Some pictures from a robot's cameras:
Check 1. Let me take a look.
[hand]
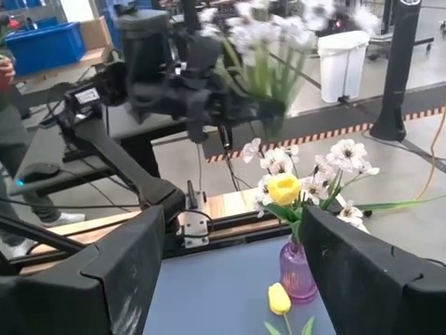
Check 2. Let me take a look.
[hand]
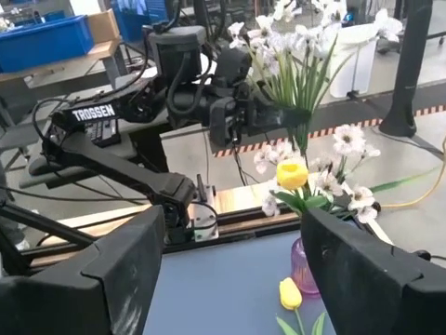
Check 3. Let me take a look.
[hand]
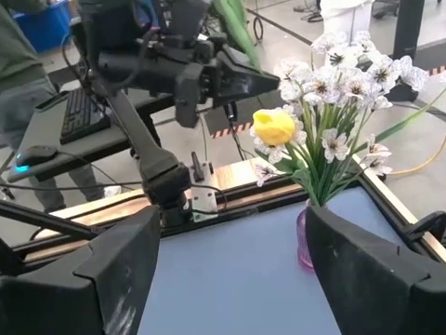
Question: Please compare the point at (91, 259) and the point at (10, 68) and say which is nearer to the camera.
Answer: point at (91, 259)

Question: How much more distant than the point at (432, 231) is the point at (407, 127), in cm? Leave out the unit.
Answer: 158.8

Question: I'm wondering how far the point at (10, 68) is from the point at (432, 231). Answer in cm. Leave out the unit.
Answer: 139.9

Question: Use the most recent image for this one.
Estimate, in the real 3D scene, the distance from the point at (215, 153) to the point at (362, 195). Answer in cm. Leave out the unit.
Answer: 158.9

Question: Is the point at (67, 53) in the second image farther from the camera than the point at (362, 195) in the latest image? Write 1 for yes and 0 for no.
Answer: 1

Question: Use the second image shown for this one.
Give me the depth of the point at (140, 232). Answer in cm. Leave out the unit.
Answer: 8.3

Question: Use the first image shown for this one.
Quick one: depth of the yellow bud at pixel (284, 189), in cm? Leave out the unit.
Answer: 31.0

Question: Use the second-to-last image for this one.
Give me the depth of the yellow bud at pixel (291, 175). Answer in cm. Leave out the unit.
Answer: 32.9

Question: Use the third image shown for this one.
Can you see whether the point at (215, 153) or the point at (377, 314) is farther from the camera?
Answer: point at (215, 153)

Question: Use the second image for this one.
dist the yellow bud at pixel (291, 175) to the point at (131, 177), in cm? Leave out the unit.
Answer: 35.4

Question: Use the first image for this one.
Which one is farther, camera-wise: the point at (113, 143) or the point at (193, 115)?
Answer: point at (113, 143)

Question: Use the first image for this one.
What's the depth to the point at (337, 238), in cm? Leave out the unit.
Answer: 8.7

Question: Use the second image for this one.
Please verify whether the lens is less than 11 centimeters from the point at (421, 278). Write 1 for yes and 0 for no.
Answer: 1

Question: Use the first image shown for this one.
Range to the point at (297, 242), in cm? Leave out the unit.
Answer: 47.0

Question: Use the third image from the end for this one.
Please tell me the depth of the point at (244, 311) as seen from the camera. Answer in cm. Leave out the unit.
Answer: 52.2

